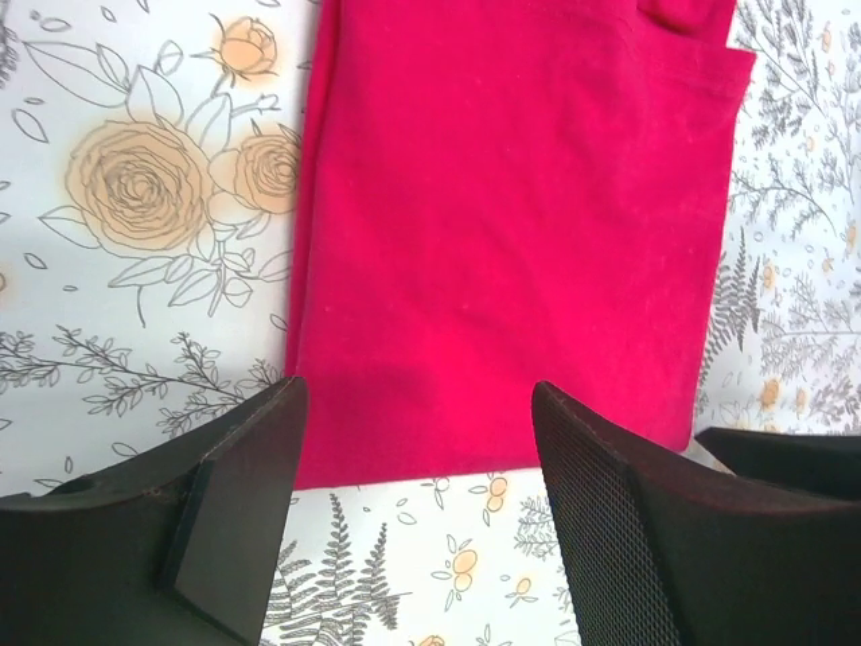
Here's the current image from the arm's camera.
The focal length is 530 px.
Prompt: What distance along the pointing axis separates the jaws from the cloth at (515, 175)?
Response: 10.5 centimeters

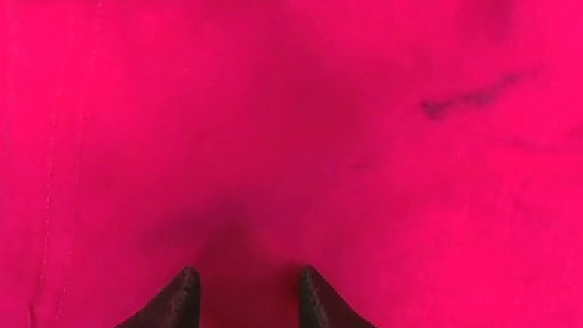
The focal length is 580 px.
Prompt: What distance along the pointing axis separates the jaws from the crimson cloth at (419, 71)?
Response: 2.8 centimeters

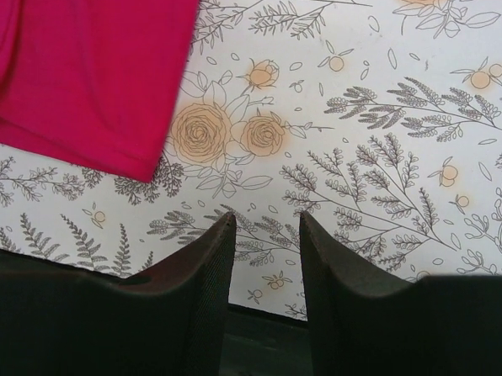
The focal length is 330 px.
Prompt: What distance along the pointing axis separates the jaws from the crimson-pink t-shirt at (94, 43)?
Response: 12.1 centimeters

